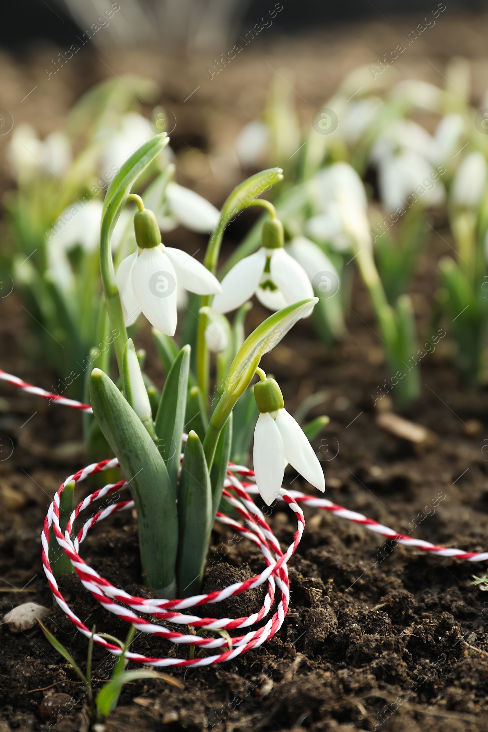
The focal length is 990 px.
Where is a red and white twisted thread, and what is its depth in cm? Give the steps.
Pixel: (167, 605)
Opposite edges: (44, 555), (287, 599)
Span in pixels = sqrt((287 - 44)^2 + (599 - 555)^2) = 247 px
Real span ≈ 7.4 cm
Distance from the camera = focal length * real span / span in pixels = 990 * 7.4 / 247 = 29.7 cm
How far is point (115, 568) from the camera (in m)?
0.32
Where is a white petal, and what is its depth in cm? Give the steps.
Pixel: (268, 458)
Opposite edges: (266, 413), (270, 504)
Span in pixels = sqrt((270 - 266)^2 + (504 - 413)^2) = 91 px
Real span ≈ 2.5 cm
Distance from the camera = focal length * real span / span in pixels = 990 * 2.5 / 91 = 27.2 cm
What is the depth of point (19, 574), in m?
0.34
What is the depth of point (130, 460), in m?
0.29
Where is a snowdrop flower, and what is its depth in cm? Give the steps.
Pixel: (279, 443)
Opposite edges: (259, 368), (278, 493)
Span in pixels = sqrt((278 - 259)^2 + (493 - 368)^2) = 126 px
Real span ≈ 3.5 cm
Distance from the camera = focal length * real span / span in pixels = 990 * 3.5 / 126 = 27.5 cm
